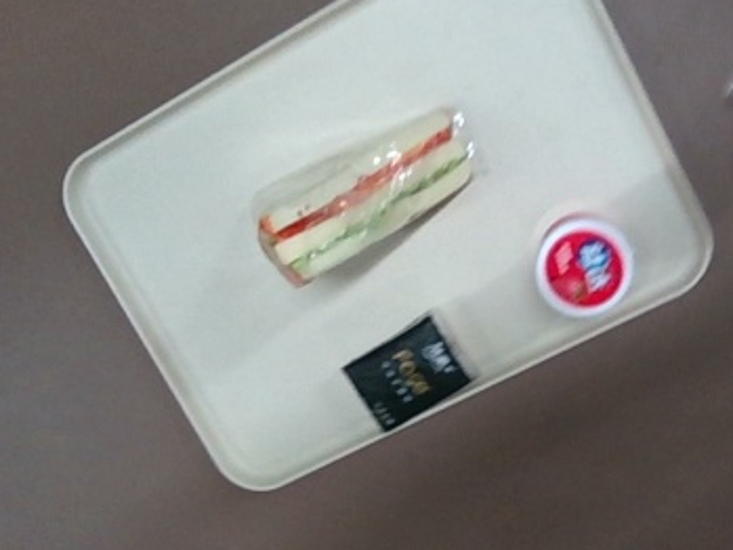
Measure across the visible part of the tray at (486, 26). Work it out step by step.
Real size ≈ 38.3 cm
Edges: (134, 326), (636, 76)
Size in pixels = √((636 − 134)² + (326 − 76)²) = 561 px
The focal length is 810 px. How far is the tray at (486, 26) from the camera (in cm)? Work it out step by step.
Depth = focal length × real size / size in pixels = 810 × 38.3 / 561 = 55.3 cm
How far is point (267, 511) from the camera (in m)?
0.60
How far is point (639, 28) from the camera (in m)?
0.50
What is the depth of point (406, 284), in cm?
55.1
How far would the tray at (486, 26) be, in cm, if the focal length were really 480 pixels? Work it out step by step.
Depth = focal length × real size / size in pixels = 480 × 38.3 / 561 = 32.8 cm
